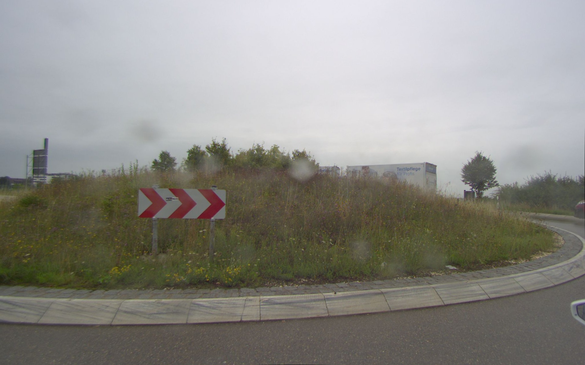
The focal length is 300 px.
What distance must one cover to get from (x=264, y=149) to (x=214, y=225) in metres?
9.09

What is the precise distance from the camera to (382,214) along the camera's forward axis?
26.1 ft

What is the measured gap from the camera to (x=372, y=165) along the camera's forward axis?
26604 millimetres

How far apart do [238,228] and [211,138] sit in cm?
871

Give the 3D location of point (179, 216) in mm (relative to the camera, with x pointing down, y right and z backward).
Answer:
(531, -2012, -5246)

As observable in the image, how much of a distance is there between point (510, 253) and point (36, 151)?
3562 centimetres

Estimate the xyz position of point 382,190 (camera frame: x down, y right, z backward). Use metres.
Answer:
(0.20, 2.94, -10.09)

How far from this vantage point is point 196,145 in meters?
14.6

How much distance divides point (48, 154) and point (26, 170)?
261 centimetres

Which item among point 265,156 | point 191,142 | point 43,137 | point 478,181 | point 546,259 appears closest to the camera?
point 546,259

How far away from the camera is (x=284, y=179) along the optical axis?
976 cm

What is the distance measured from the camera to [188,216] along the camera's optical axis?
17.2 ft

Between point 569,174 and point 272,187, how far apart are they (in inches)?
1308

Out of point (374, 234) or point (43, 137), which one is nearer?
point (374, 234)

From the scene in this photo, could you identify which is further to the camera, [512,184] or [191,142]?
[512,184]

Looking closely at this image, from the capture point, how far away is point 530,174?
30.4 metres

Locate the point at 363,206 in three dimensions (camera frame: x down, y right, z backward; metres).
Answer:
(0.60, 1.97, -8.56)

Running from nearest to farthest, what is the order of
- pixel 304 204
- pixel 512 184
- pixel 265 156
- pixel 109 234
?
pixel 109 234
pixel 304 204
pixel 265 156
pixel 512 184

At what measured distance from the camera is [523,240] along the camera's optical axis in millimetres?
6656

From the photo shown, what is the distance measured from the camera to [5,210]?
8453 mm

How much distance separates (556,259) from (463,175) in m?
32.7

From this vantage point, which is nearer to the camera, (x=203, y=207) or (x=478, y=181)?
(x=203, y=207)

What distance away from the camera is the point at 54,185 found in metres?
10.9
